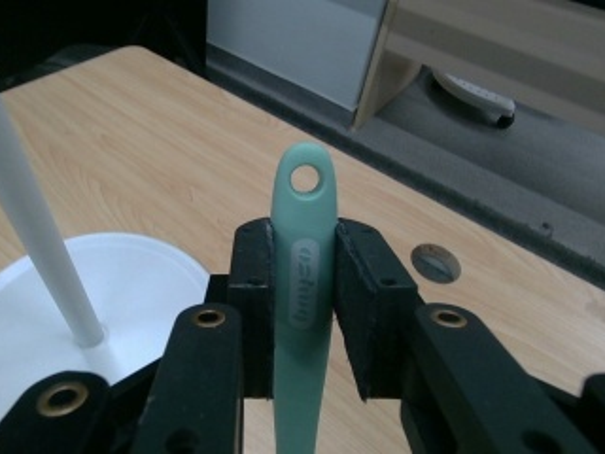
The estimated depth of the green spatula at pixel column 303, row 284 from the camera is 106 millimeters.
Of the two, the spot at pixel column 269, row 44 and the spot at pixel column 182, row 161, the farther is the spot at pixel column 269, row 44.
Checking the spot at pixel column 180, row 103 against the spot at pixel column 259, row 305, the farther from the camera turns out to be the spot at pixel column 180, row 103.
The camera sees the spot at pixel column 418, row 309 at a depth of 74 millimeters.
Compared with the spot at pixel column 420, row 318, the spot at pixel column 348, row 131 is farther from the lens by 1563 millimeters.
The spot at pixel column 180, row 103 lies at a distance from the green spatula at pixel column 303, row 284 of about 495 millimeters.
